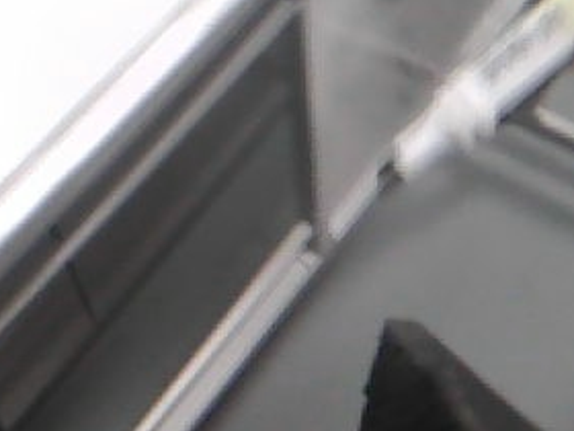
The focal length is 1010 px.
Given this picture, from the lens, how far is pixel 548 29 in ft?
0.721

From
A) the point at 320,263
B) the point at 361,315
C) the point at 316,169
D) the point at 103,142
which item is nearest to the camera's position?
the point at 103,142

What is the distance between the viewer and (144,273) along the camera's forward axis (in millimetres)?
1205

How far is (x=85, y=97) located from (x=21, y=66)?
0.033 m

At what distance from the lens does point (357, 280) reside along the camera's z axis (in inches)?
51.02

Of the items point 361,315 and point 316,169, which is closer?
point 316,169

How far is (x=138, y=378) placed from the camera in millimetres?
1201

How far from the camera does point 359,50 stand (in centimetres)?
71.0

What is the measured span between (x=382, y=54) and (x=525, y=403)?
59.4 cm

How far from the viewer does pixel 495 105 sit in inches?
8.40

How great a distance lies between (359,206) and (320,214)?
8.9 centimetres

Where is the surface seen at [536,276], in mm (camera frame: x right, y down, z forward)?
(296, 69, 1295)

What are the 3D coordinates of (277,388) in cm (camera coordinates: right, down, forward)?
(-1.3, 20.1, 122.7)

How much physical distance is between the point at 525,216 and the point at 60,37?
3.339ft

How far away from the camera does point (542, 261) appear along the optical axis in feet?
4.285

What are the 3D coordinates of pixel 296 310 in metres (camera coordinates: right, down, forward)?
(0.010, 0.116, 1.276)

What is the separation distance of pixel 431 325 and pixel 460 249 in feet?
0.365

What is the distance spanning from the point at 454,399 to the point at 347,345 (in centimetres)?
116.4

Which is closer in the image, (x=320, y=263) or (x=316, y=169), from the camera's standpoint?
(x=316, y=169)

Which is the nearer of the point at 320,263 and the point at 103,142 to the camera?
the point at 103,142

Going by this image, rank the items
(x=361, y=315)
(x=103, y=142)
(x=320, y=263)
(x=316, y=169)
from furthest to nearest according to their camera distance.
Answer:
(x=361, y=315)
(x=320, y=263)
(x=316, y=169)
(x=103, y=142)

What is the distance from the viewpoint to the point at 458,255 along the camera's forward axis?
131.2 centimetres

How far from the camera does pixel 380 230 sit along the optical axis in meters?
1.332
